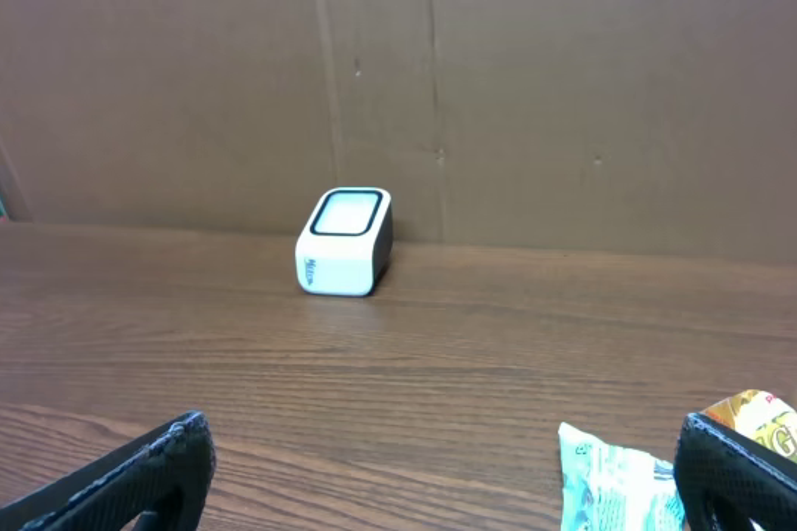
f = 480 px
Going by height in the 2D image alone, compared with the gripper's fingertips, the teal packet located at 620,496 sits lower.
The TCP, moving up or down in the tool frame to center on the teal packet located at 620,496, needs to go 152 mm down.
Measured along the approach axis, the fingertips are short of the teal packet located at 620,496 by 112 mm.
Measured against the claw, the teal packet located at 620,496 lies right.
